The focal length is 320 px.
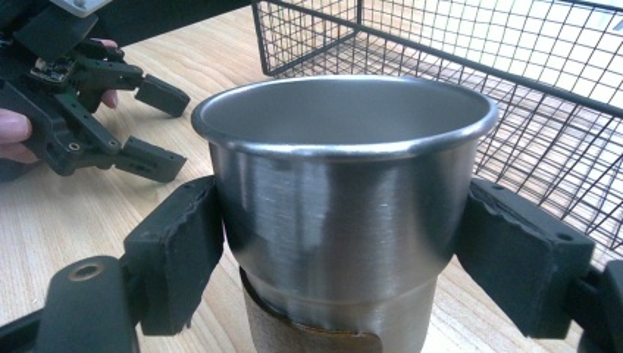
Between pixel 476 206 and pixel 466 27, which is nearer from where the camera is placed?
pixel 476 206

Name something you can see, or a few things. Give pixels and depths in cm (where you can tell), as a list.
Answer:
- wire basket [516,111]
- shiny steel cup [346,193]: 5.8 cm

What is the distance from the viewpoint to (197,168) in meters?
0.247

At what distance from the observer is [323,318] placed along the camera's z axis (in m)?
0.073

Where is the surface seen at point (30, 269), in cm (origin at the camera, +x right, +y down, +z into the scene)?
(-16.9, 5.6, 19.1)

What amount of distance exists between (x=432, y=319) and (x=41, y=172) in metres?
0.300

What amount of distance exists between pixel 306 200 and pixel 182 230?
0.028 m

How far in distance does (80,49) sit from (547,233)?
29.4 cm

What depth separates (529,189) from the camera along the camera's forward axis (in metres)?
0.205

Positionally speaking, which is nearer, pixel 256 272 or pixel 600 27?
pixel 256 272

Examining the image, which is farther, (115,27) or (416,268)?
(115,27)

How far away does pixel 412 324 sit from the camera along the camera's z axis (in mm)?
80

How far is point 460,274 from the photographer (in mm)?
170

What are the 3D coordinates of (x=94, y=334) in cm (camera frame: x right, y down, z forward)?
(-3.2, 2.3, 4.6)

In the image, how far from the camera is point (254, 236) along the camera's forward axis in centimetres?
7.1

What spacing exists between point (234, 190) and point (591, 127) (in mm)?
290

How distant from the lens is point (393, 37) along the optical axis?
19.0cm

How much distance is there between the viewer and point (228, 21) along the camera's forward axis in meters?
0.465
